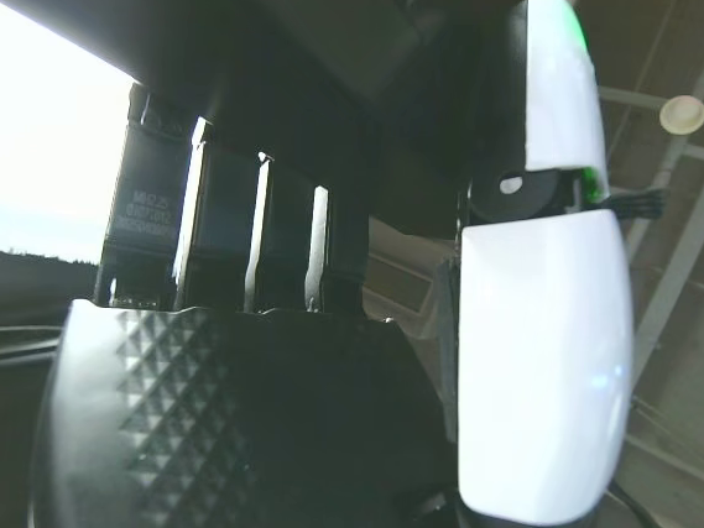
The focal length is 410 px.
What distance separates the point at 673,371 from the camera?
215.3 cm

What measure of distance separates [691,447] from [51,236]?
297.6 cm

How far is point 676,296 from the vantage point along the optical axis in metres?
1.961

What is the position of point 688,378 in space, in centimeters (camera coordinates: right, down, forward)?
(186.1, 63.2, 212.7)

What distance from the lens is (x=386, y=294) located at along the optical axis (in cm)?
245.9

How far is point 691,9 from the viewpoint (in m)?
1.880

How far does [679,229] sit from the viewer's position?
1978 millimetres

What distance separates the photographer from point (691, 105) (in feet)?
5.145

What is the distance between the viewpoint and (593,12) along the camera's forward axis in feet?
6.588

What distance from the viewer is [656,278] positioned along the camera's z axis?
205.5 centimetres

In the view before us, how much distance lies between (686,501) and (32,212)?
3.140m

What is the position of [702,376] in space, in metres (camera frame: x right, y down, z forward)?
(1.921, 0.613, 2.104)

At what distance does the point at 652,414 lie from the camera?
86.00 inches

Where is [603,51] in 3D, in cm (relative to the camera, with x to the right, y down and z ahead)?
(123.4, -104.7, 201.5)
